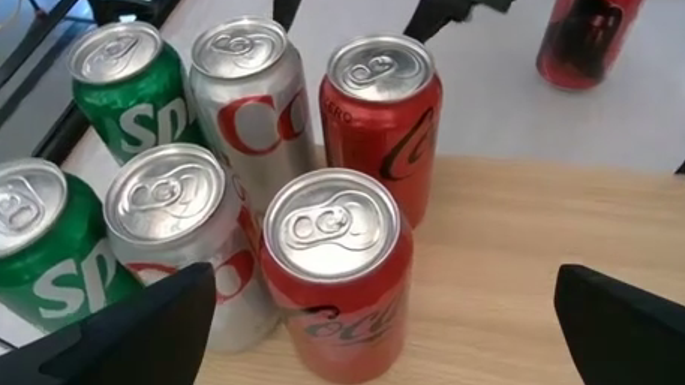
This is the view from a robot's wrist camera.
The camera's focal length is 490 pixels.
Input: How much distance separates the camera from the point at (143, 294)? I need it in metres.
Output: 0.087 metres
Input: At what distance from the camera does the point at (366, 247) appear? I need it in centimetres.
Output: 18.6 centimetres
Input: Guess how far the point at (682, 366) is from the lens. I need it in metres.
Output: 0.071 metres
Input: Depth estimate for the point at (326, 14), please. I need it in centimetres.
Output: 56.5 centimetres
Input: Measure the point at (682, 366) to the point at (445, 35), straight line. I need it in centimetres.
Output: 49.8 centimetres
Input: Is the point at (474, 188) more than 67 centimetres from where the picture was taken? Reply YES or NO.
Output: NO
